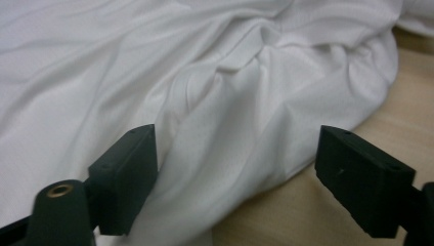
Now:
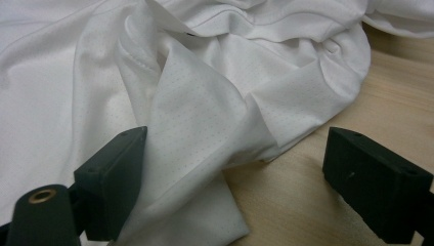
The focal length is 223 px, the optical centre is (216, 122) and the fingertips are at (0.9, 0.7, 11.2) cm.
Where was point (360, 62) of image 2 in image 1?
[390, 65]
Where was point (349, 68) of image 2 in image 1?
[379, 71]
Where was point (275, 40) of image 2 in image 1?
[305, 44]
